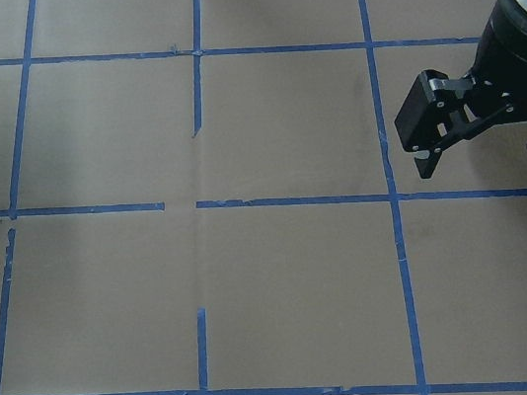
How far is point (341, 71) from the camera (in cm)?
95.1
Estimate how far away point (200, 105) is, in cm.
94.7
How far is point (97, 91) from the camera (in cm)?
96.5
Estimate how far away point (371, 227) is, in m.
0.86
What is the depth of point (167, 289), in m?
0.84
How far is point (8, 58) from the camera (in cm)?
99.8
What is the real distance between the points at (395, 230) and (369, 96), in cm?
19.9
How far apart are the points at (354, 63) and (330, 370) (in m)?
0.43
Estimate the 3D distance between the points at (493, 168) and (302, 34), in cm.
32.0
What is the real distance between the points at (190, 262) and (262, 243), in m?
0.09
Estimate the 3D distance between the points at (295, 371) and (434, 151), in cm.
36.3
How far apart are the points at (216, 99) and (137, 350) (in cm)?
36.2
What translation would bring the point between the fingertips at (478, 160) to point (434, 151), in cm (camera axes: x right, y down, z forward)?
-4.8, -0.4, -3.7
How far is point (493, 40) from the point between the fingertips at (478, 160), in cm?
14.5
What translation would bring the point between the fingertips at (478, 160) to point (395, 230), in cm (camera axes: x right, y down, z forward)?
2.7, 6.3, 30.6
